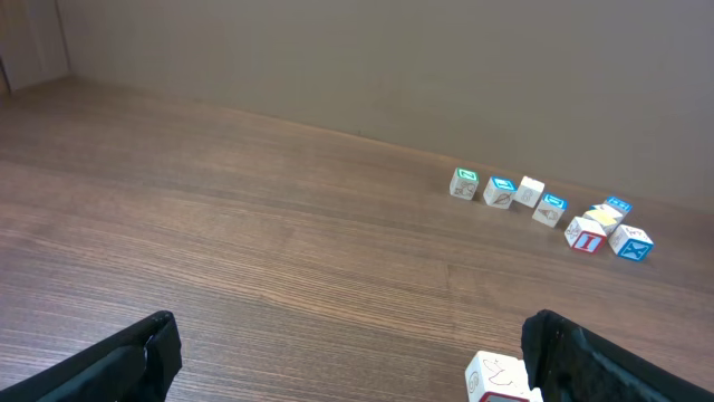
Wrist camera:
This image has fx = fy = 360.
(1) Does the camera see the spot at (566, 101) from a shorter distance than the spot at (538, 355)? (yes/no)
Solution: no
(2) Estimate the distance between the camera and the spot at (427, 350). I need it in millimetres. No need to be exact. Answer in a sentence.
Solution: From the viewpoint of this photo, the spot at (427, 350) is 284 mm away.
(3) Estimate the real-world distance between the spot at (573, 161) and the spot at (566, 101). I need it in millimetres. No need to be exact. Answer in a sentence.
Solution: distance from the spot at (573, 161) to the spot at (566, 101) is roughly 107 mm
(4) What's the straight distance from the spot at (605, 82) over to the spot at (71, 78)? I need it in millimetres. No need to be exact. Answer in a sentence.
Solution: In the real scene, the spot at (605, 82) and the spot at (71, 78) are separated by 845 mm, point to point.
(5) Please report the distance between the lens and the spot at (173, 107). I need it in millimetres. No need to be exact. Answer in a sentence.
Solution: Measured from the camera, the spot at (173, 107) is 574 mm away.
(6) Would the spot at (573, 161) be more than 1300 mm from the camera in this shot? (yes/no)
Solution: no
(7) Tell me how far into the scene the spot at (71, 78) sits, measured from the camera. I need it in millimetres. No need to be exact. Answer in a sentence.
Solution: The distance from the camera to the spot at (71, 78) is 595 mm.
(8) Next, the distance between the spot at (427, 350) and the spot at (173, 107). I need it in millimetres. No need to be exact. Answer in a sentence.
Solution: Going straight from the spot at (427, 350) to the spot at (173, 107) covers 527 mm.
